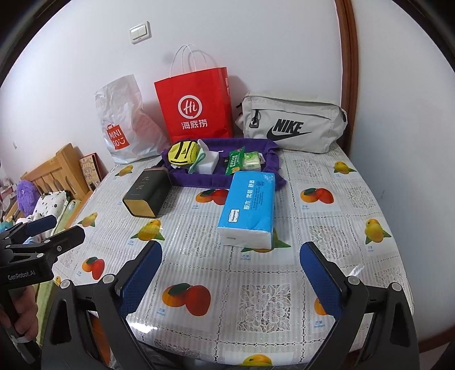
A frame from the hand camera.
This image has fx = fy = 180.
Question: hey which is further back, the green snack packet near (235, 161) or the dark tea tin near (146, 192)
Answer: Farther: the green snack packet

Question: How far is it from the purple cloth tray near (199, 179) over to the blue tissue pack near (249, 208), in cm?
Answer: About 18.3 centimetres, straight-line.

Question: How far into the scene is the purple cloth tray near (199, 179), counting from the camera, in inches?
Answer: About 16.9 inches from the camera.

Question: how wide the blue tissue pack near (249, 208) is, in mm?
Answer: My estimate is 88 millimetres.

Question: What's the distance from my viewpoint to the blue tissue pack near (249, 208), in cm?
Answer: 29.5 centimetres, roughly.

